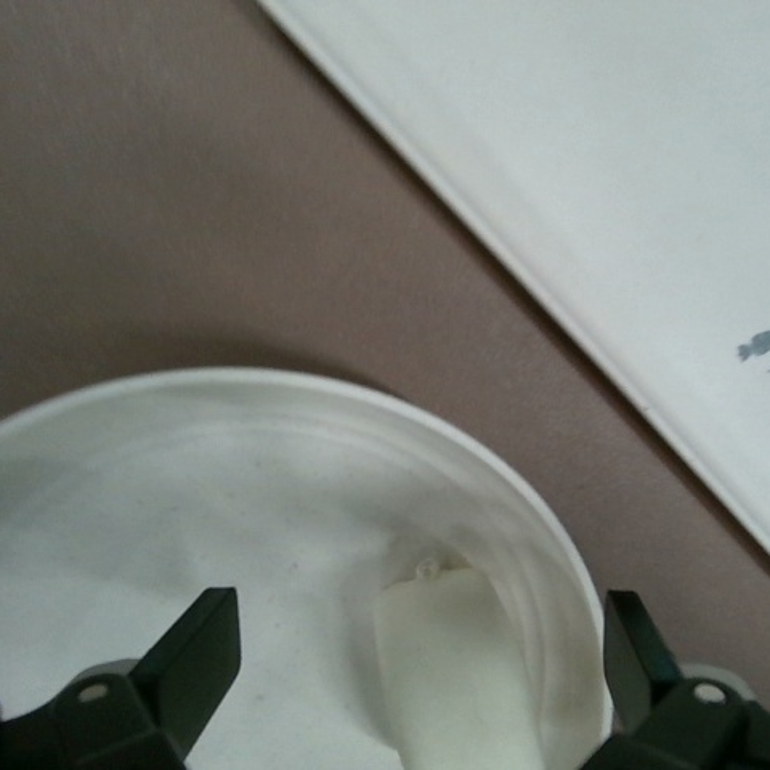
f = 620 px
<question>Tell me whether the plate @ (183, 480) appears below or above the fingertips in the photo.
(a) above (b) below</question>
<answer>(a)</answer>
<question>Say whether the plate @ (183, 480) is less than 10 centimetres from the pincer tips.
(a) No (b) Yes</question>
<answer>(b)</answer>
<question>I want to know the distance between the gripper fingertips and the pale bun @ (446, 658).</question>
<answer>1.3 centimetres</answer>
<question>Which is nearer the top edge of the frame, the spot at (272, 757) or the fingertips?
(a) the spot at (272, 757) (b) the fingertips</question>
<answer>(b)</answer>
